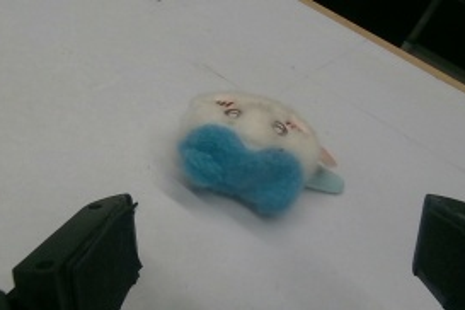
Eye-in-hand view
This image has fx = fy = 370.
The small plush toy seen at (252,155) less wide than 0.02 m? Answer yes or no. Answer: No
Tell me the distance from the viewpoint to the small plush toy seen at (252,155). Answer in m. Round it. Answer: It's 0.15 m away.
